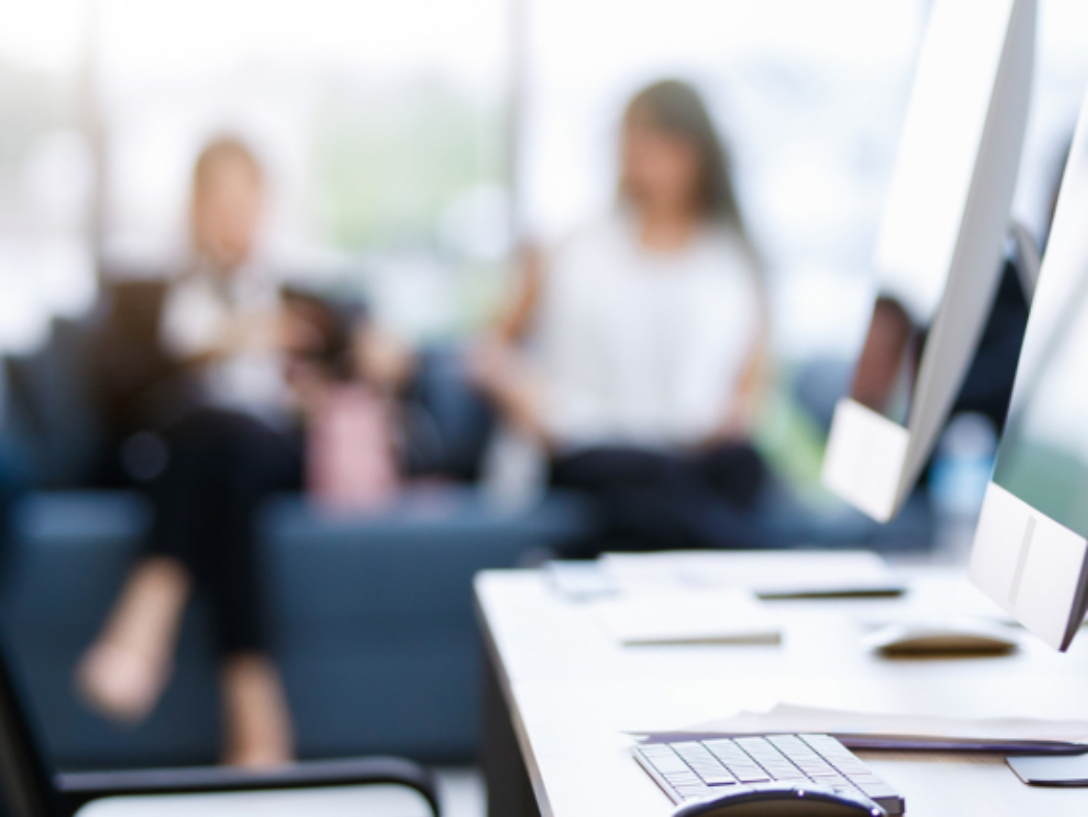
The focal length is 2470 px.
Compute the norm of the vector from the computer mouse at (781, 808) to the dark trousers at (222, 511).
About 2.458 m apart.
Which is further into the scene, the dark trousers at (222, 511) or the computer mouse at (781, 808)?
the dark trousers
